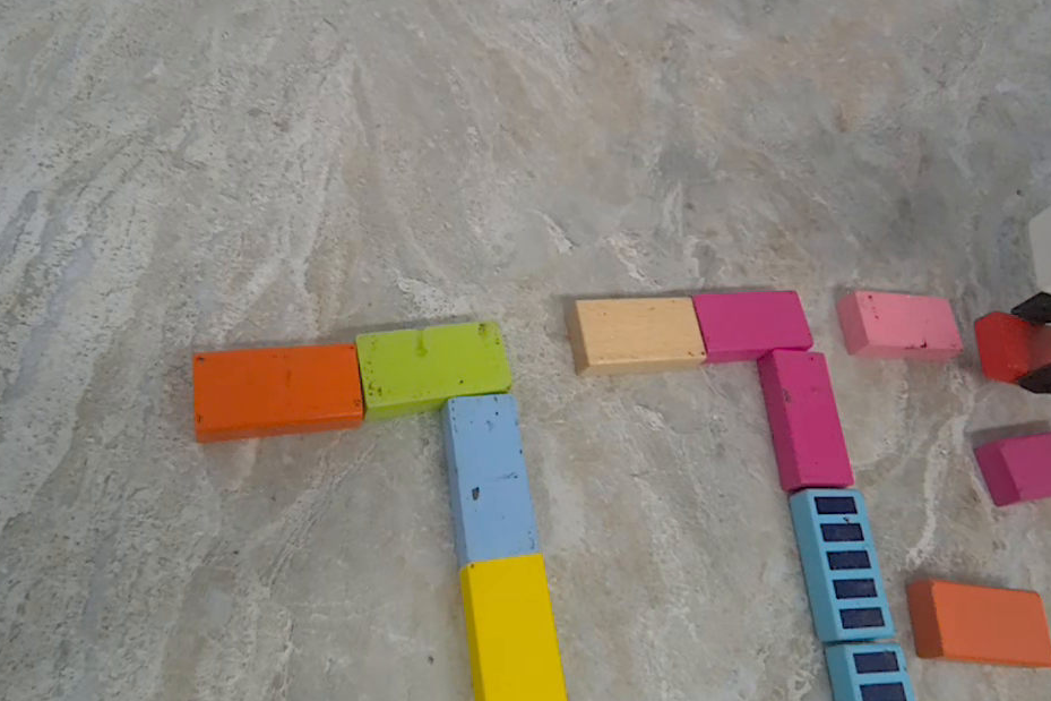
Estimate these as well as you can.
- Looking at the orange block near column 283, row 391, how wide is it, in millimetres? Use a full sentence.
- Measured across, the orange block near column 283, row 391 comes to 31 millimetres.
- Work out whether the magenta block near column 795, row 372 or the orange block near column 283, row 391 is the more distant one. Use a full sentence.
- Of the pair the magenta block near column 795, row 372 and the orange block near column 283, row 391, the one farther out is the magenta block.
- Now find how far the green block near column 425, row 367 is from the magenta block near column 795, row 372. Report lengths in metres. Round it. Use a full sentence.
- From the magenta block near column 795, row 372 to the green block near column 425, row 367 it is 0.17 metres.
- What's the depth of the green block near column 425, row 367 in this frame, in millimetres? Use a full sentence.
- The green block near column 425, row 367 appears at a camera distance of 306 millimetres.
